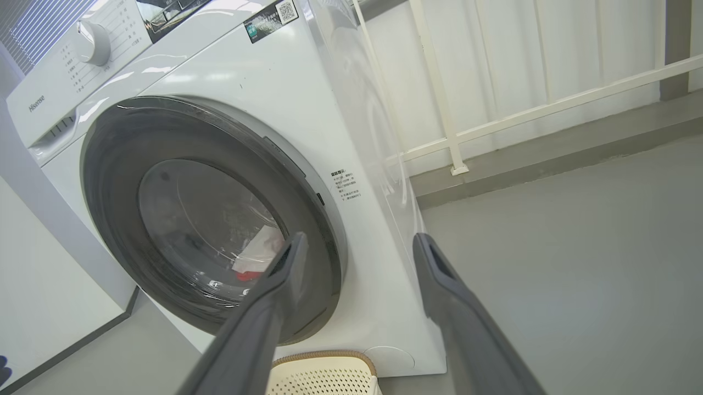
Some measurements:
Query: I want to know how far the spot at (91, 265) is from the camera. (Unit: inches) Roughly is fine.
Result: 61 in
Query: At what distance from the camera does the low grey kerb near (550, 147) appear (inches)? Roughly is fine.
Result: 44 in
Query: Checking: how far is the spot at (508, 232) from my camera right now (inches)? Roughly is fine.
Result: 36 in
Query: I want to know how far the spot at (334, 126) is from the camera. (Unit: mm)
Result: 349 mm
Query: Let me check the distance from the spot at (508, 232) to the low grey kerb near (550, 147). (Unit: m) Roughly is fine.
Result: 0.52 m
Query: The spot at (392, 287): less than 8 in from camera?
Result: no
